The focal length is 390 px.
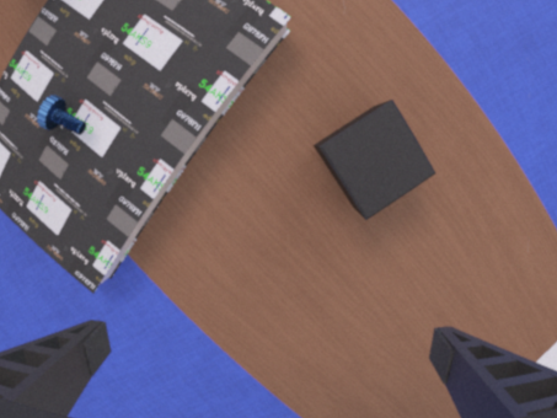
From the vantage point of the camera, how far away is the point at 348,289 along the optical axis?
23.8 cm

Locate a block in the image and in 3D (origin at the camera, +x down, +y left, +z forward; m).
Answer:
(375, 159), at (-0.024, -0.046, 0.181)

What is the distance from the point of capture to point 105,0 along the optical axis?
18.2cm

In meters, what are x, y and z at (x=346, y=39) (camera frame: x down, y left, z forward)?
(-0.099, -0.040, 0.211)

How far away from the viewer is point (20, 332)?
251mm

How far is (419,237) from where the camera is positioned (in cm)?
23.1

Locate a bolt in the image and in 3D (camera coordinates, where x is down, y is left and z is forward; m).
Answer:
(57, 116), at (-0.050, 0.119, 0.182)

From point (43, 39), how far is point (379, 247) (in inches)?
9.51

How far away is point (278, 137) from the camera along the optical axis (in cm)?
22.2

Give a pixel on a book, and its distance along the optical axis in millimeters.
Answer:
[132,86], 191 millimeters

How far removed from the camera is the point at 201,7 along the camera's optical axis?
18.3 cm

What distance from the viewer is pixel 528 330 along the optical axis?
243 millimetres

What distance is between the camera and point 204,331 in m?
0.24

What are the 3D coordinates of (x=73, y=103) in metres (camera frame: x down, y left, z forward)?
(-0.059, 0.116, 0.193)
